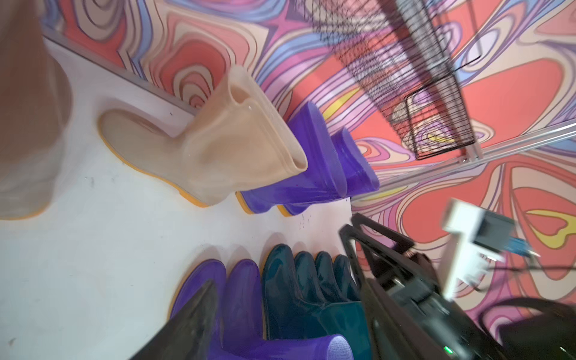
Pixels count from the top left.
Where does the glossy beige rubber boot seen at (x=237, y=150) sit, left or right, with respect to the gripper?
left
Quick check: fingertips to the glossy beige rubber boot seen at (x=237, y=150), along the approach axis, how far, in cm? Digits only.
22.4
